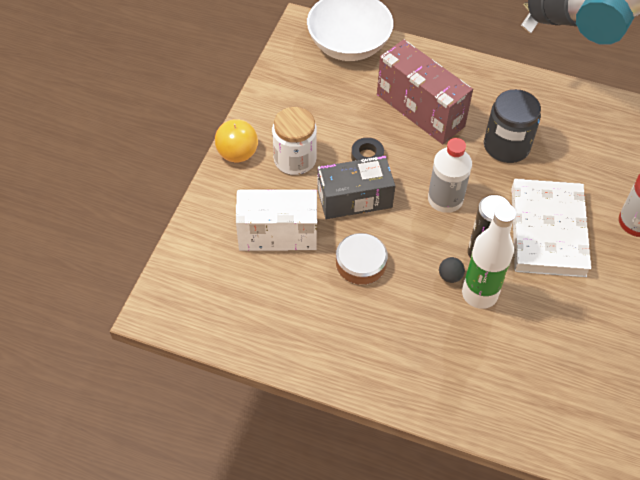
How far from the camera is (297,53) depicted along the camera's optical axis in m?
1.832

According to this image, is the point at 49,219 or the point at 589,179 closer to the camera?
the point at 589,179

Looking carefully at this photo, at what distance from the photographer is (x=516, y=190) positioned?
161.9 centimetres

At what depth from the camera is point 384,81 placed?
1726 millimetres

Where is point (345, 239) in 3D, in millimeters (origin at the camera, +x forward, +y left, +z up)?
(1550, -42, 1)

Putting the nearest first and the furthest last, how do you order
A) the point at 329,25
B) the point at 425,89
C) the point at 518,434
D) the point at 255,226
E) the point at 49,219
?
the point at 518,434 < the point at 255,226 < the point at 425,89 < the point at 329,25 < the point at 49,219

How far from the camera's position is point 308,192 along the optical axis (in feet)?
5.060

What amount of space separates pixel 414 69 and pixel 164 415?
95.2cm

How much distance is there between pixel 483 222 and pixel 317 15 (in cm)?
60.9

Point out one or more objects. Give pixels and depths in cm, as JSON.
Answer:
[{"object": "ball", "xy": [451, 269], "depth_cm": 151.4}]

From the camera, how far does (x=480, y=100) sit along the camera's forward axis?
1.769 meters

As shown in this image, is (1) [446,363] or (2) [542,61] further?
(2) [542,61]

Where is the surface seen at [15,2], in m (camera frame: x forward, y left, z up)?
(2.784, 0.910, 0.710)

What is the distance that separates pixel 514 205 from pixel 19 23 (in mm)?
1755

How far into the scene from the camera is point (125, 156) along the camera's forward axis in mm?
2467

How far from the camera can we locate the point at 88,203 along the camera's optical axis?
2.382 m

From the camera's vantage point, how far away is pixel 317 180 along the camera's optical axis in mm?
1661

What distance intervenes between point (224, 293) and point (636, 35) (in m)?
1.762
